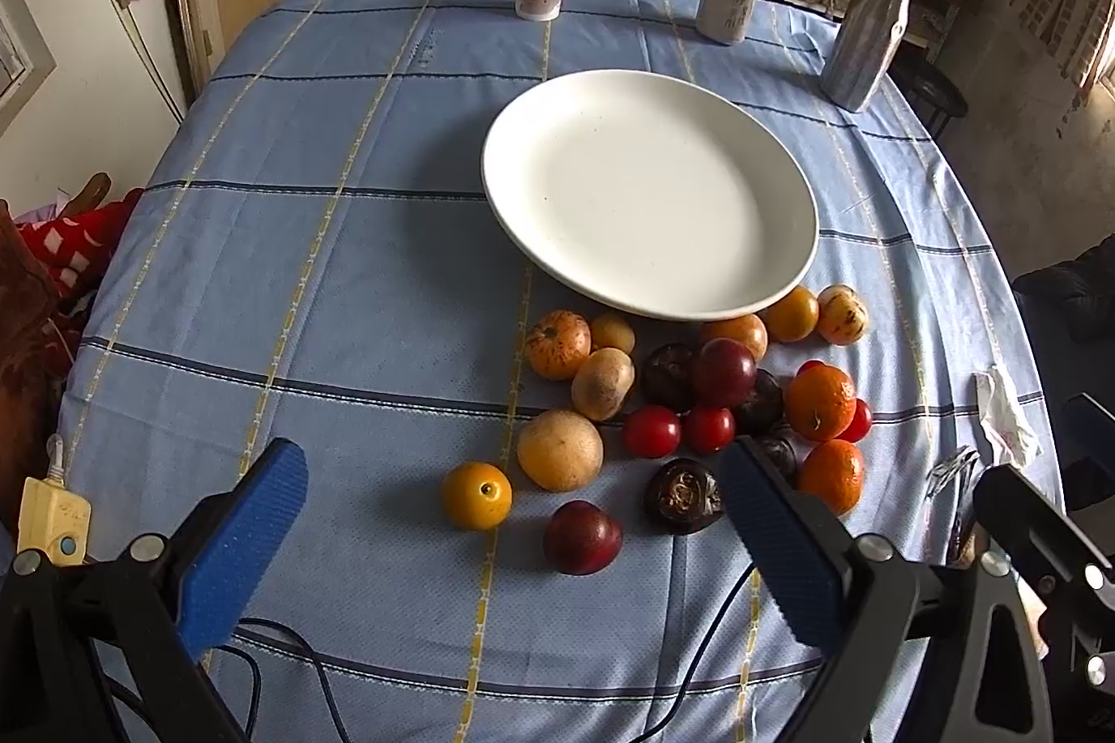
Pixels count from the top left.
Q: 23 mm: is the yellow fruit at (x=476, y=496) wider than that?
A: Yes.
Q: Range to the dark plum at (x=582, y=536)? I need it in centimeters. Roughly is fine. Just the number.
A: 22
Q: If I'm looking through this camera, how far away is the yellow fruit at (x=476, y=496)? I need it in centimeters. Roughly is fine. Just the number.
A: 23
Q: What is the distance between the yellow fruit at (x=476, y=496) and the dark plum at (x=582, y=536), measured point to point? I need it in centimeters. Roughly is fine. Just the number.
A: 6
